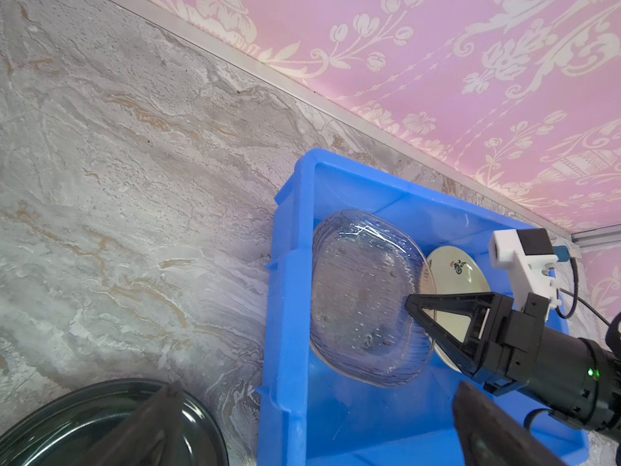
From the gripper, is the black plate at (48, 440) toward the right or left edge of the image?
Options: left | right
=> left
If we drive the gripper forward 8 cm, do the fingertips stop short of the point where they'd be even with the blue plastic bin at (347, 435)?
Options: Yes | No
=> Yes
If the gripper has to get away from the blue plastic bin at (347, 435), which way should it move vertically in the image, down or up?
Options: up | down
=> up
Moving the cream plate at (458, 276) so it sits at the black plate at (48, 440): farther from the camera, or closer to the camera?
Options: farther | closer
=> closer
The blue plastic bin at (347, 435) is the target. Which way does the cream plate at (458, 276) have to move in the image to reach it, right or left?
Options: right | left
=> left
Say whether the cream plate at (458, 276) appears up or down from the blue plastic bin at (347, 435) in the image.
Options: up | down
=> up
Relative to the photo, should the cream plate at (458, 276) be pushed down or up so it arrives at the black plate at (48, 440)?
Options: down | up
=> down
